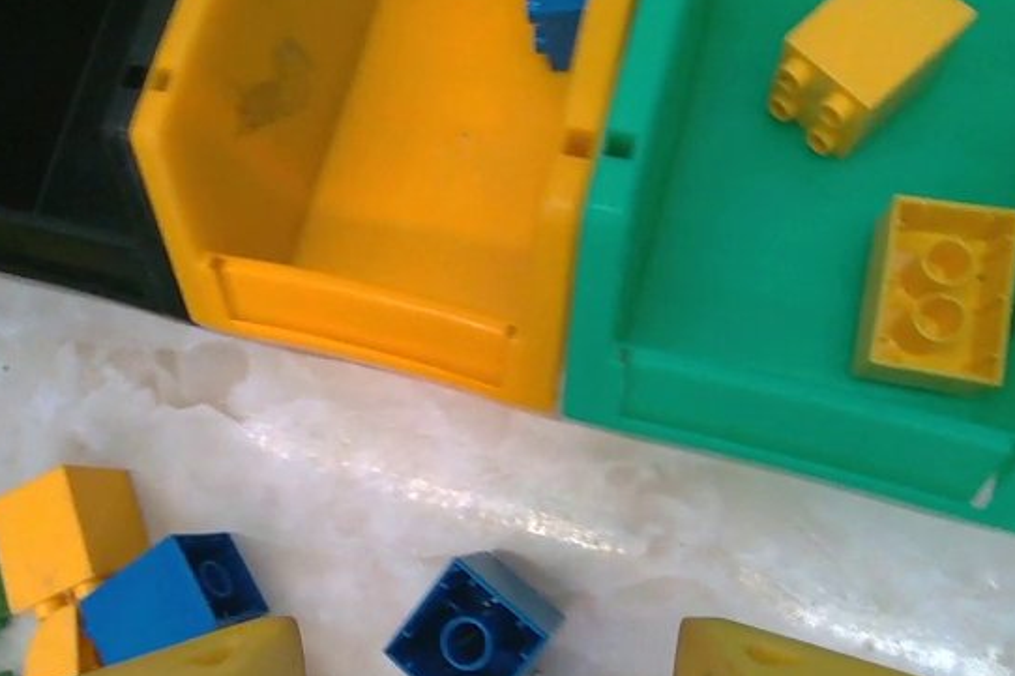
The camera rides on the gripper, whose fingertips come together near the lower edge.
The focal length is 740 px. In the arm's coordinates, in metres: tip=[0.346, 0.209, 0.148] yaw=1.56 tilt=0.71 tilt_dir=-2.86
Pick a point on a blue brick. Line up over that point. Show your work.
Blue brick: at (474, 635)
Going straight down, the gripper lands at: (595, 589)
Gap right in the image ≈ -0.029 m
Gap up in the image ≈ -0.010 m
Image right, in the arm's axes = (cos(yaw), sin(yaw)) = (cos(1.56), sin(1.56)) = (0.011, 1.000)
Image up, in the arm's axes = (-sin(yaw), cos(yaw)) = (-1.000, 0.011)
Move = gap right × image right + gap up × image up = -0.029 × (0.011, 1.000) + (-0.010) × (-1.000, 0.011) = (0.010, -0.029) m
New position = tip + move = (0.346, 0.209) + (0.010, -0.029) = (0.356, 0.180) m
Length of the move = √(0.010² + (-0.029)²) = 0.031 m
Lined up before the move (within 0.02 m)? 0.031 ≥ 0.02, so no
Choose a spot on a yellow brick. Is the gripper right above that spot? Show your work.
Yellow brick: at (873, 40)
Going straight down, the gripper lands at: (595, 589)
Gap right in the image ≈ 0.085 m
Gap up in the image ≈ 0.147 m
Image right, in the arm's axes = (cos(yaw), sin(yaw)) = (cos(1.56), sin(1.56)) = (0.011, 1.000)
Image up, in the arm's axes = (-sin(yaw), cos(yaw)) = (-1.000, 0.011)
Move = gap right × image right + gap up × image up = 0.085 × (0.011, 1.000) + 0.147 × (-1.000, 0.011) = (-0.146, 0.087) m
New position = tip + move = (0.346, 0.209) + (-0.146, 0.087) = (0.200, 0.296) m
Length of the move = √((-0.146)² + 0.087²) = 0.170 m
Lined up (within 0.02 m)? 0.170 ≥ 0.02, so no
